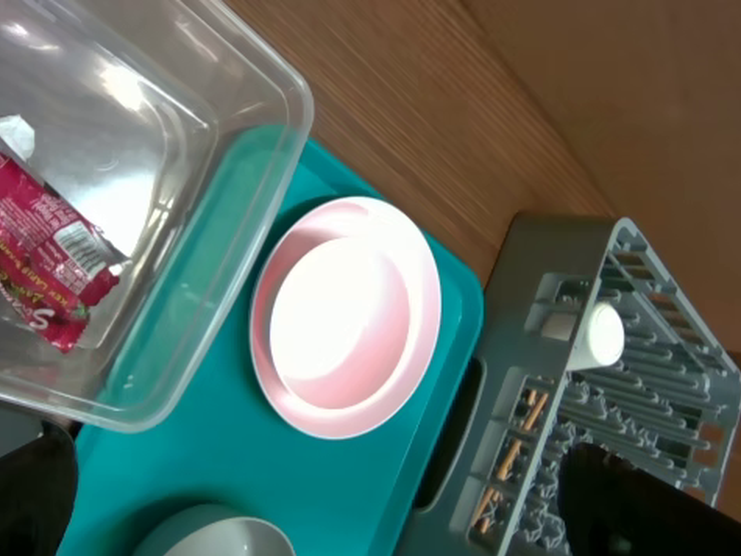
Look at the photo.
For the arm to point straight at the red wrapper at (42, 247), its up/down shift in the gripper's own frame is 2.6 centimetres down.
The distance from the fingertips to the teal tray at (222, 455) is 28.6 centimetres.
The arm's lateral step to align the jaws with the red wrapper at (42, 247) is 14.3 centimetres to the left.
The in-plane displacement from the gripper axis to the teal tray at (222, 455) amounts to 7.0 centimetres to the left and 19.5 centimetres down.
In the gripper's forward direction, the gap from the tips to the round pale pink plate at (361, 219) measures 30.1 centimetres.
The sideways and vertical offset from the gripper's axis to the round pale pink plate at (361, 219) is 3.1 centimetres to the right and 5.6 centimetres down.
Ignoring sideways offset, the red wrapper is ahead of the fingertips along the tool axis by 17.1 centimetres.
